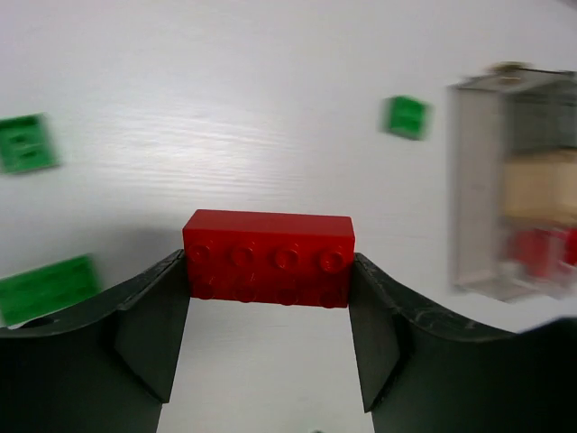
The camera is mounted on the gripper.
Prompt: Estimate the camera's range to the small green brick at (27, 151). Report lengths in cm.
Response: 23.4 cm.

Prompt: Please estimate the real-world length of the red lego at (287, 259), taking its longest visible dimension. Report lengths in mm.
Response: 62 mm.

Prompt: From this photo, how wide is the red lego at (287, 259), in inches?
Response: 1.4 in.

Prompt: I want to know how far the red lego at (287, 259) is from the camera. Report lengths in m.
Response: 0.131 m.

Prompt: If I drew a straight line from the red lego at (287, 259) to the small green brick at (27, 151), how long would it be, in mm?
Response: 210 mm.

